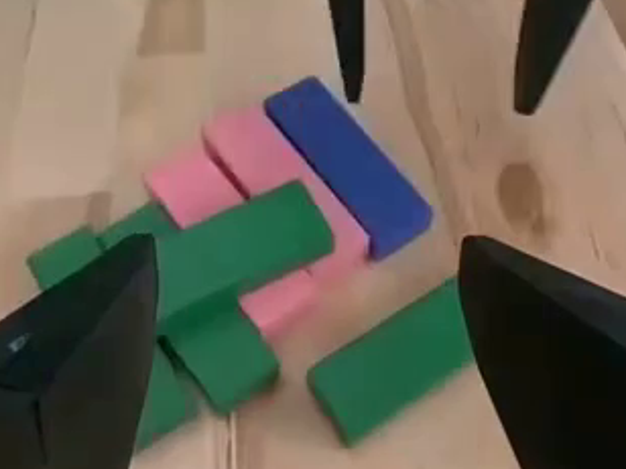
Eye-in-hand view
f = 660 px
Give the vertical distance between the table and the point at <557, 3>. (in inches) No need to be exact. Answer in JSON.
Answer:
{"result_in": 3}
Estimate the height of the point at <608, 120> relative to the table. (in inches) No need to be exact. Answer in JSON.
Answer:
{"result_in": 0}
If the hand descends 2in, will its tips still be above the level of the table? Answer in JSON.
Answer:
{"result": true}
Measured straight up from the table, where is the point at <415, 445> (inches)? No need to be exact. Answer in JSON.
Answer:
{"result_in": 0}
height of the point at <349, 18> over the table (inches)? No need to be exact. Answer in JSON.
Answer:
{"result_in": 3}
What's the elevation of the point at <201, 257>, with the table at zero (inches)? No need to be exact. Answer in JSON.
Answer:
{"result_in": 1}
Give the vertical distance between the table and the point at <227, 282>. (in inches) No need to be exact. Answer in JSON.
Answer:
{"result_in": 1}
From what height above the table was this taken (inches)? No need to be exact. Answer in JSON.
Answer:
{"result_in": 8}
